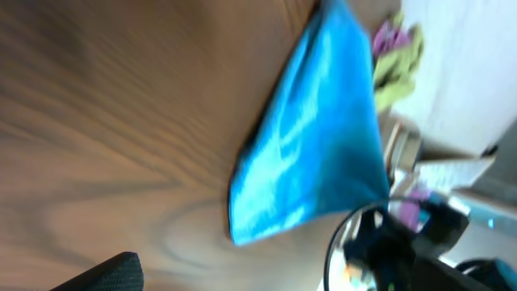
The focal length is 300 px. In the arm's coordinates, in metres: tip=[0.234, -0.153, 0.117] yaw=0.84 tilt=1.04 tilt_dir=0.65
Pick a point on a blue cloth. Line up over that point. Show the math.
Blue cloth: pixel (312, 155)
Where the gripper would land: (52, 151)
Error right in the picture ≈ 0.240 m
Error up in the picture ≈ -0.124 m
Picture right, in the arm's axes = (cos(yaw), sin(yaw)) = (cos(0.84), sin(0.84)) = (0.667, 0.745)
Picture up, in the arm's axes = (-sin(yaw), cos(yaw)) = (-0.745, 0.667)
Move = error right * picture right + error up * picture up = 0.240 * (0.667, 0.745) + (-0.124) * (-0.745, 0.667) = (0.252, 0.096) m
Goal = tip + move = (0.234, -0.153) + (0.252, 0.096) = (0.486, -0.057) m
Distance to move = sqrt(0.252^2 + 0.096^2) = 0.270 m
Lined up before the move (within 0.02 m)? 0.270 >= 0.02, so no
